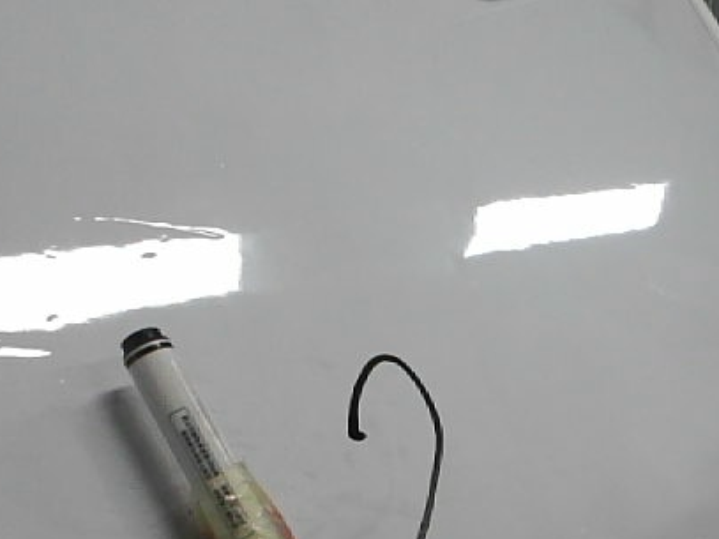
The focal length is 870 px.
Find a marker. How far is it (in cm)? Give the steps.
Pixel: (251, 532)
Opposite edges: (204, 515), (259, 487)
Span in pixels = √((259 - 204)² + (515 - 487)²) = 62 px
Physical span ≈ 1.8 cm
Distance from the camera = focal length · physical span / span in pixels = 870 · 1.8 / 62 = 25.3 cm
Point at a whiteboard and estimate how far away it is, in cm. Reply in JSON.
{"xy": [537, 200], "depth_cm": 44.7}
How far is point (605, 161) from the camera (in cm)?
49.6
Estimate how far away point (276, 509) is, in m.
0.279
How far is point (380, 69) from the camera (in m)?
0.421
